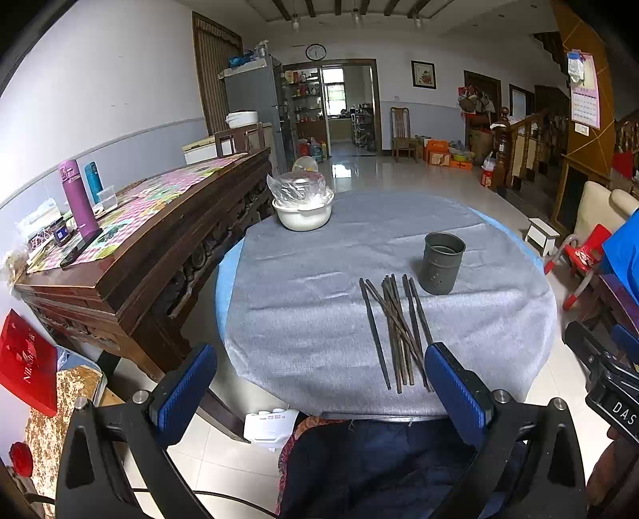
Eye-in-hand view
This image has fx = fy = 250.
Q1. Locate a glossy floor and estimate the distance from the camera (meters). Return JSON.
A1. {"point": [344, 168], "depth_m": 3.61}

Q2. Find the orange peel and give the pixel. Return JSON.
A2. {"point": null}

